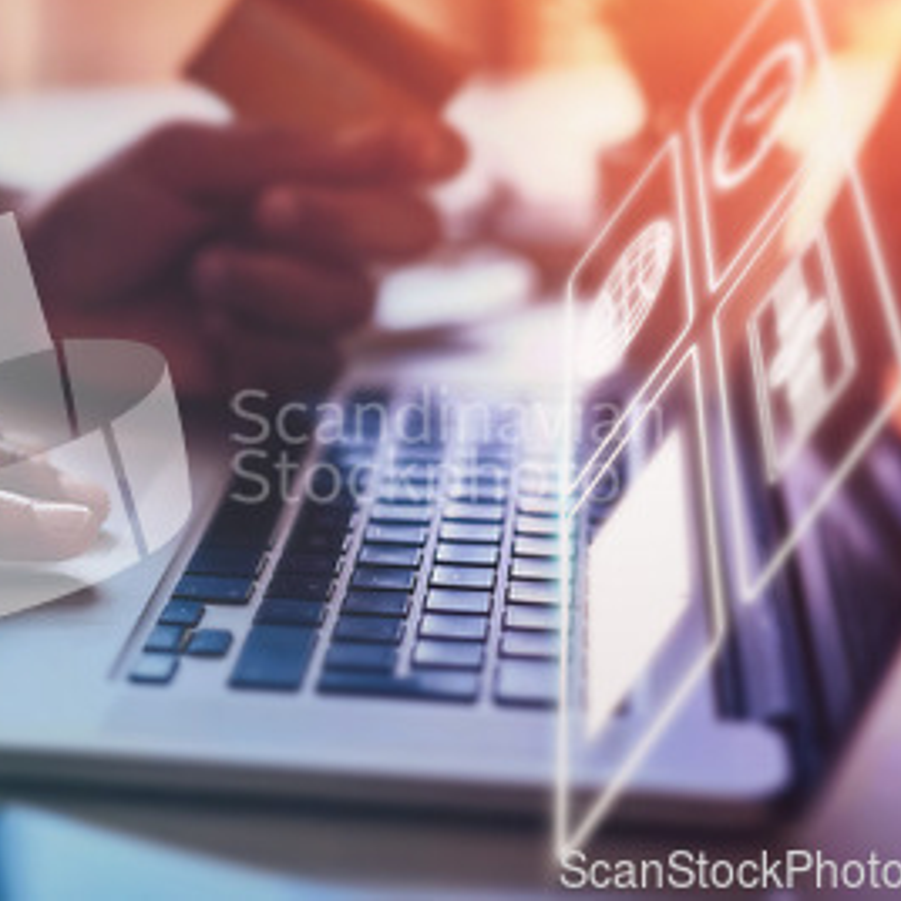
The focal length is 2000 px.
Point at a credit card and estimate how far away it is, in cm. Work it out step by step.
Location: (321, 52)
Endpoints: (213, 31), (462, 79)
Size in the image = √((462 − 213)² + (79 − 31)²) = 254 px
Actual size ≈ 7.4 cm
Distance = focal length × actual size / size in the image = 2000 × 7.4 / 254 = 58.3 cm
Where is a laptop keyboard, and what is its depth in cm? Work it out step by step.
Location: (384, 566)
Endpoints: (149, 630), (556, 522)
Size in the image = √((556 − 149)² + (630 − 522)²) = 421 px
Actual size ≈ 9.4 cm
Distance = focal length × actual size / size in the image = 2000 × 9.4 / 421 = 44.7 cm
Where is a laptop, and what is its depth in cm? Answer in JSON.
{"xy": [425, 576], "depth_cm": 44.5}
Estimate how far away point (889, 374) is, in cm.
45.6
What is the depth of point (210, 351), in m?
0.628
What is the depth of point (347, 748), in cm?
37.8
